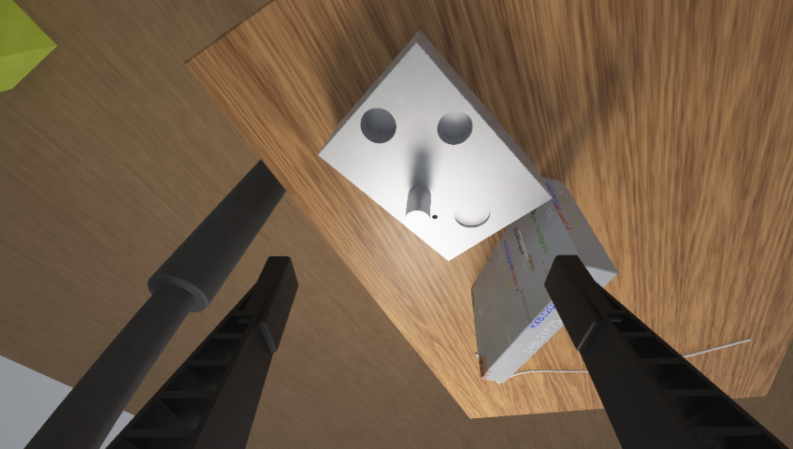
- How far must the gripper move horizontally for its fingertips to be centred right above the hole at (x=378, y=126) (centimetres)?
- 3.8 cm
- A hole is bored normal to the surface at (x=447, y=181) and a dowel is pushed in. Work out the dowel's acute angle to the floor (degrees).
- 90 degrees
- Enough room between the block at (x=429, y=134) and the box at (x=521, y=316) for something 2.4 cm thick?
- No
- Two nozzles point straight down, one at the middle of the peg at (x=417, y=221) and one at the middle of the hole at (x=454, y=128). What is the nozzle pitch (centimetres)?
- 6.6 cm
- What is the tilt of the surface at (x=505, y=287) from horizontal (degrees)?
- 90 degrees
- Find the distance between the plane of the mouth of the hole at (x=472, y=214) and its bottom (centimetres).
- 0.3 cm
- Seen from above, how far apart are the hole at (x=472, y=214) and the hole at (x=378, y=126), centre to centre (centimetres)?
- 11.3 cm
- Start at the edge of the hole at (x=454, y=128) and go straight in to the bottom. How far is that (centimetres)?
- 1.3 cm
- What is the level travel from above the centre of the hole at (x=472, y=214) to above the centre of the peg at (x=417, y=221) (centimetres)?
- 5.1 cm
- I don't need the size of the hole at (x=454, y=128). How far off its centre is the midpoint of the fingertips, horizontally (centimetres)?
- 2.0 cm
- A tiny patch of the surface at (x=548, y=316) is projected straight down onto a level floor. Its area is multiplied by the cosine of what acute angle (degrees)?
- 0 degrees
